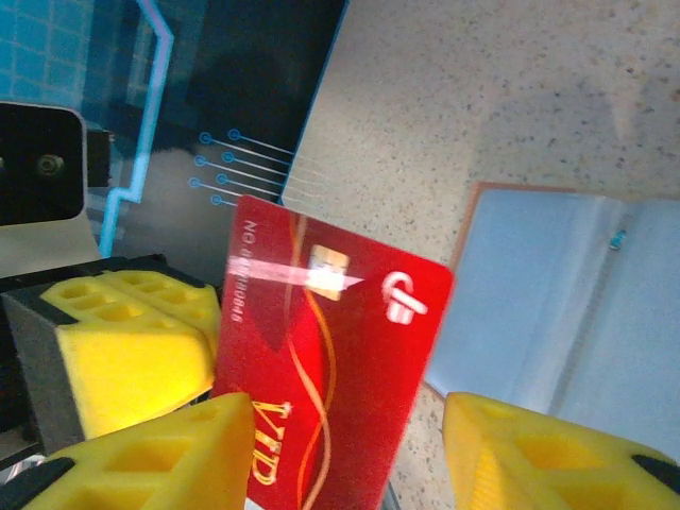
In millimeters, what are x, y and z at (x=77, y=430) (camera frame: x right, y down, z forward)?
(-72, 47, 112)

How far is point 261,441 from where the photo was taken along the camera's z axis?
0.356ft

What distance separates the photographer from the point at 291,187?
1.932 ft

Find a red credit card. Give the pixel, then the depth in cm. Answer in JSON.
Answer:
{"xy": [330, 351], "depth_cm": 9.2}

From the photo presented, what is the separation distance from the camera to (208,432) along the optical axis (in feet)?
0.234

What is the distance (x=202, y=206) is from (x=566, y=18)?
1.958 ft

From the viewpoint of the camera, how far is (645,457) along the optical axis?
6.2 cm

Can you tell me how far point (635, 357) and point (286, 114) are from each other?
0.613 metres

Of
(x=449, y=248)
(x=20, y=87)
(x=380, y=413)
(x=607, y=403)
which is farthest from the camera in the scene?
(x=20, y=87)

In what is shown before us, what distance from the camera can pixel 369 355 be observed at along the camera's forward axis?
0.088 m

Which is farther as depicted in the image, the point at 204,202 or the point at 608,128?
the point at 204,202

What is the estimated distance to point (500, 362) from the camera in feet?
0.536

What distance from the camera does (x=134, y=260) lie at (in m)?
0.166

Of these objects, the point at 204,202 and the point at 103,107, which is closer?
the point at 103,107

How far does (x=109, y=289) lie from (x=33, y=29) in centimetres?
58.5

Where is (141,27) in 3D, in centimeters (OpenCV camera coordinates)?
(-26.8, -31.1, 55.1)

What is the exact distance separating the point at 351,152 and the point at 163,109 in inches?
14.05

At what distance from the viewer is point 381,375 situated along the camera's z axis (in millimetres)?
88
